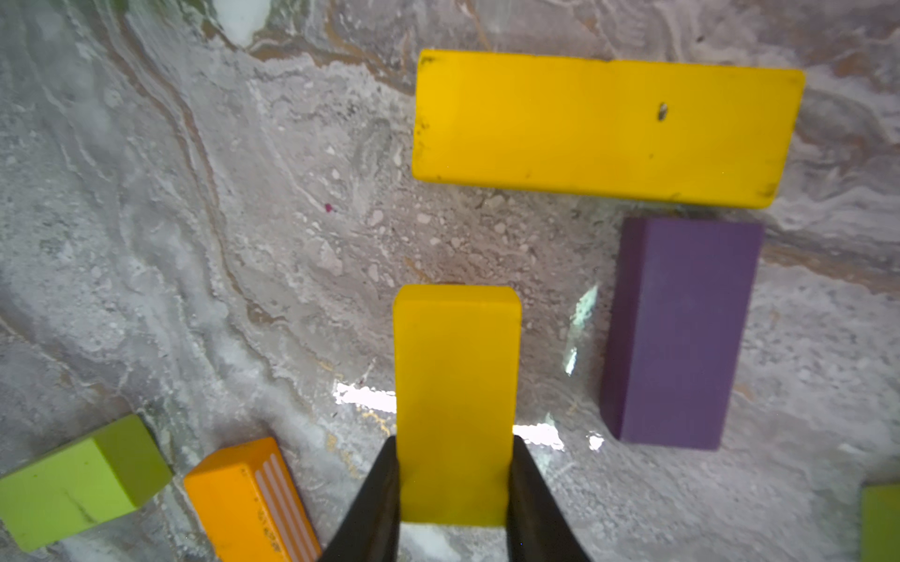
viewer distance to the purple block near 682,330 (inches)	3.3
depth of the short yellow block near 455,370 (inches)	3.0
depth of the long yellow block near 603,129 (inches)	3.1
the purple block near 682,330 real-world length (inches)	2.3
